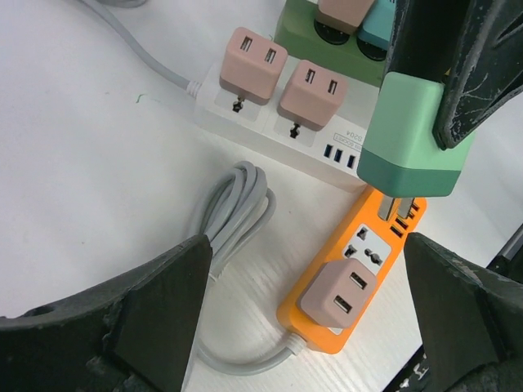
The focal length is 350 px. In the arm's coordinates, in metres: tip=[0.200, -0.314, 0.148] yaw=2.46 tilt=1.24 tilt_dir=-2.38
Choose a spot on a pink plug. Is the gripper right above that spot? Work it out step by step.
Pink plug: pixel (340, 292)
Going straight down, the gripper lands at: (248, 278)
Error right in the picture ≈ 0.042 m
Error up in the picture ≈ -0.015 m
Picture right, in the arm's axes = (cos(yaw), sin(yaw)) = (cos(2.46), sin(2.46)) = (-0.777, 0.630)
Picture up, in the arm's axes = (-sin(yaw), cos(yaw)) = (-0.630, -0.777)
Move = error right * picture right + error up * picture up = 0.042 * (-0.777, 0.630) + (-0.015) * (-0.630, -0.777) = (-0.023, 0.038) m
New position = tip + move = (0.200, -0.314) + (-0.023, 0.038) = (0.177, -0.276) m
Distance to move = sqrt((-0.023)^2 + 0.038^2) = 0.044 m
Lined up (within 0.02 m)? 0.044 >= 0.02, so no
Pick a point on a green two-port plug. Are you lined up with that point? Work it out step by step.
Green two-port plug: pixel (412, 138)
Going straight down, the gripper lands at: (248, 278)
Error right in the picture ≈ 0.024 m
Error up in the picture ≈ 0.030 m
Picture right, in the arm's axes = (cos(yaw), sin(yaw)) = (cos(2.46), sin(2.46)) = (-0.777, 0.630)
Picture up, in the arm's axes = (-sin(yaw), cos(yaw)) = (-0.630, -0.777)
Move = error right * picture right + error up * picture up = 0.024 * (-0.777, 0.630) + 0.030 * (-0.630, -0.777) = (-0.038, -0.008) m
New position = tip + move = (0.200, -0.314) + (-0.038, -0.008) = (0.162, -0.322) m
Distance to move = sqrt((-0.038)^2 + (-0.008)^2) = 0.039 m
Lined up (within 0.02 m)? 0.039 >= 0.02, so no
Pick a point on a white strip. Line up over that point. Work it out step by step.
White strip: pixel (286, 134)
Going straight down, the gripper lands at: (248, 278)
Error right in the picture ≈ 0.019 m
Error up in the picture ≈ 0.110 m
Picture right, in the arm's axes = (cos(yaw), sin(yaw)) = (cos(2.46), sin(2.46)) = (-0.777, 0.630)
Picture up, in the arm's axes = (-sin(yaw), cos(yaw)) = (-0.630, -0.777)
Move = error right * picture right + error up * picture up = 0.019 * (-0.777, 0.630) + 0.110 * (-0.630, -0.777) = (-0.084, -0.074) m
New position = tip + move = (0.200, -0.314) + (-0.084, -0.074) = (0.116, -0.388) m
Distance to move = sqrt((-0.084)^2 + (-0.074)^2) = 0.112 m
Lined up to begin with (within 0.02 m)? 0.112 >= 0.02, so no
